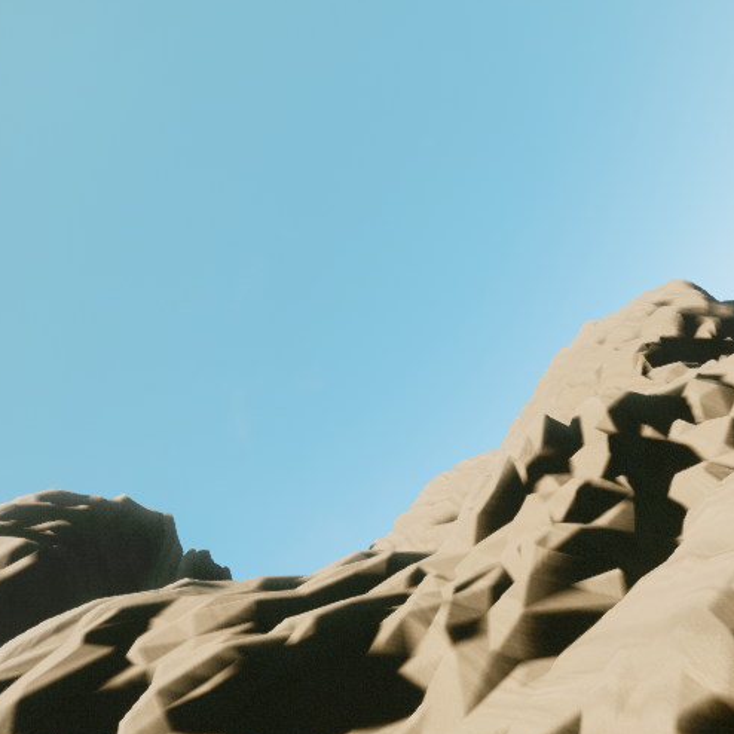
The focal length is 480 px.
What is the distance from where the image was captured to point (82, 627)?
12481mm

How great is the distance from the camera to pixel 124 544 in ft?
130

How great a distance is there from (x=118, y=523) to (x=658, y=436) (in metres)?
42.4

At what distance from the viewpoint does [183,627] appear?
37.8 ft

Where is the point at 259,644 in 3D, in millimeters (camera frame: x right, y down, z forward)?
(-2220, 5891, 9894)

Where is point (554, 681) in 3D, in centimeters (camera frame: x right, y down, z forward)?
(321, 536, 749)

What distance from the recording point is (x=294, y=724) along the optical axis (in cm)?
866

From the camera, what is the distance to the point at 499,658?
8.54 meters

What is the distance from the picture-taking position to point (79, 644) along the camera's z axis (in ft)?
39.1

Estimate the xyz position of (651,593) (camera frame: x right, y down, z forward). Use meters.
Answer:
(4.95, 3.95, 7.60)

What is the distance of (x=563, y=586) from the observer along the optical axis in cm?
940

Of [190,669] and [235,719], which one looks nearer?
[235,719]

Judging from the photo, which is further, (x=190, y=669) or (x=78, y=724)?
(x=78, y=724)

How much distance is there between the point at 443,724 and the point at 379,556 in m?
6.43

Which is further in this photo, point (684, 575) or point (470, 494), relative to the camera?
point (470, 494)

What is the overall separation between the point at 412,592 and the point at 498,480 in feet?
12.6

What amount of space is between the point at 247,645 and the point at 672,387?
13277 mm

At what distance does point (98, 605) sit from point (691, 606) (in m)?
14.2

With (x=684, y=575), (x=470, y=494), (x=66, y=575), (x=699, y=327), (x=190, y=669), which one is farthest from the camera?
(x=66, y=575)

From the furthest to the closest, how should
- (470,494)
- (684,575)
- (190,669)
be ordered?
(470,494)
(190,669)
(684,575)

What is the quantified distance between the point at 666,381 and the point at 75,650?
62.4 feet

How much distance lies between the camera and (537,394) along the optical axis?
25106mm

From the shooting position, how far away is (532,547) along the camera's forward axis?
10045 mm
